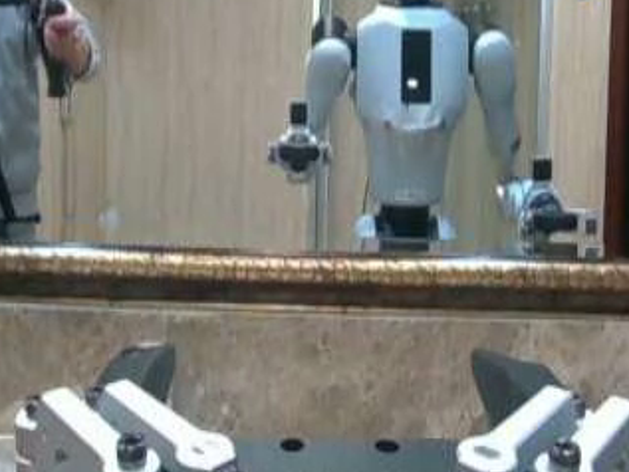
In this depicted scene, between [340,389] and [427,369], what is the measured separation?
7.8 centimetres

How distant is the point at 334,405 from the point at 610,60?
88.3 centimetres

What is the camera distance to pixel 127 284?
56.0 centimetres

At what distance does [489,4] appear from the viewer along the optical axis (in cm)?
164.0

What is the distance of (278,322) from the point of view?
0.575m

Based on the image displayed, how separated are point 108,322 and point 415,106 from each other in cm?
59.6

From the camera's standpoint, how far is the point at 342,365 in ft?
1.907

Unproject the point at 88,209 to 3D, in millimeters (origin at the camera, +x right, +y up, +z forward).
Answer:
(-458, 41, 1316)

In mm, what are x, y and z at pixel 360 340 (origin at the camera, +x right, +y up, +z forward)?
(39, -67, 583)

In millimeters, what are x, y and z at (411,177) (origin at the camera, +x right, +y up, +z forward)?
(149, 69, 1025)

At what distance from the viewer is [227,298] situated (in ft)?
1.870

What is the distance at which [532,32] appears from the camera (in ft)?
4.874

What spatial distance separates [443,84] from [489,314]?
19.16 inches

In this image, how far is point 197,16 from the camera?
3.163 m

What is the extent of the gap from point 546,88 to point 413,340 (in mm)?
974

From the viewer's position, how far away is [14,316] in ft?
1.808

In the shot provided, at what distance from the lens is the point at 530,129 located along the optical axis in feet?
4.869

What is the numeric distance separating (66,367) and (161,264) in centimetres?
10.1
